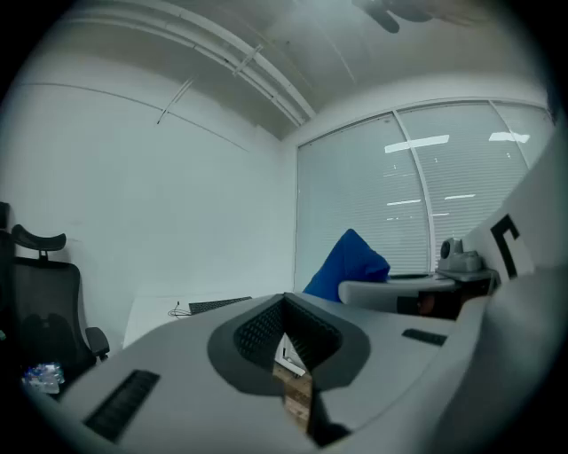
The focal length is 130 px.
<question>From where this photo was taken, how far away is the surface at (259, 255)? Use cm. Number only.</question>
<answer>135</answer>
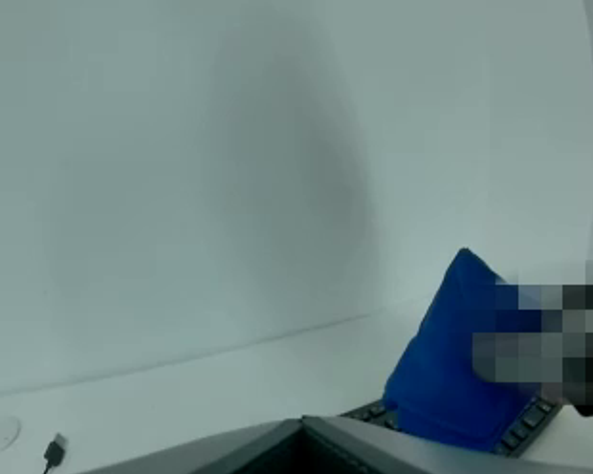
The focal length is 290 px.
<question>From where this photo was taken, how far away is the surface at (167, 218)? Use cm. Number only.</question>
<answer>34</answer>
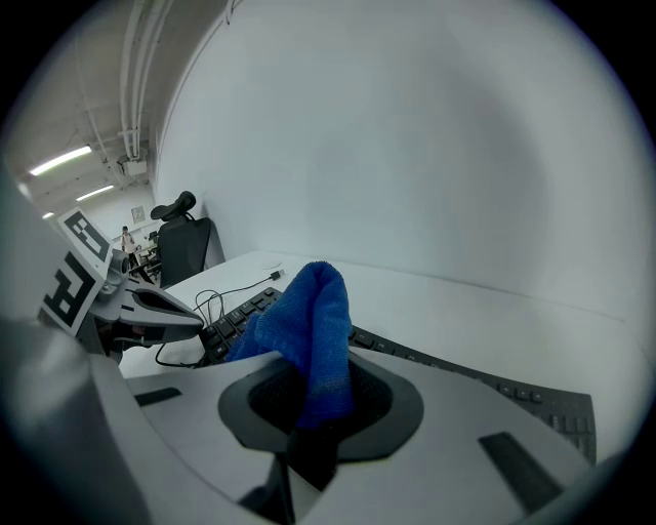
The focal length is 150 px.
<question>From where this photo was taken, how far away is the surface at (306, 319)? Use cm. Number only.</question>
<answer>9</answer>
